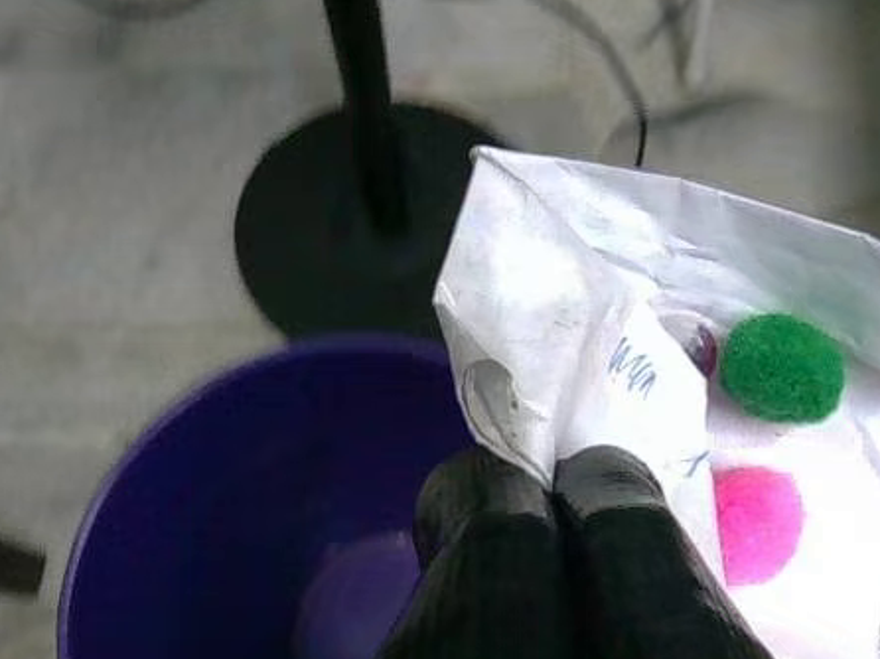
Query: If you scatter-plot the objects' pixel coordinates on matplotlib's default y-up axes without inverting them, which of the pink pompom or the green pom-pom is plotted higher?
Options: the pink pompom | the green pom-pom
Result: the pink pompom
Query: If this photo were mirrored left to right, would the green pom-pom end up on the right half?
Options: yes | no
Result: no
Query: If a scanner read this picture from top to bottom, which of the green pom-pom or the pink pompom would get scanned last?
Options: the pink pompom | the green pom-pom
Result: the pink pompom
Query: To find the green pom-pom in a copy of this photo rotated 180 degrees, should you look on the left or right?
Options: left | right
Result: left
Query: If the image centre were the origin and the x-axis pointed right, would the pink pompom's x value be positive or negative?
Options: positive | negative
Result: positive
